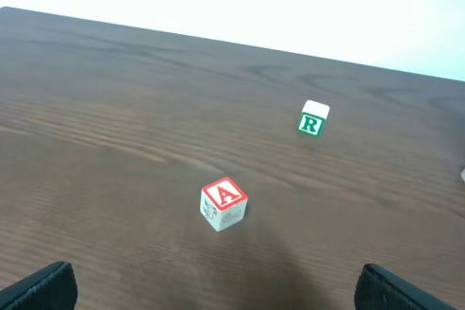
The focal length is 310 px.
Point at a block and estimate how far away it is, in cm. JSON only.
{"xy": [224, 198], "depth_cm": 26.2}
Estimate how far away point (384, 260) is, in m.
0.265
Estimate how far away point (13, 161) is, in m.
0.313
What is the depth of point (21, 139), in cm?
33.8
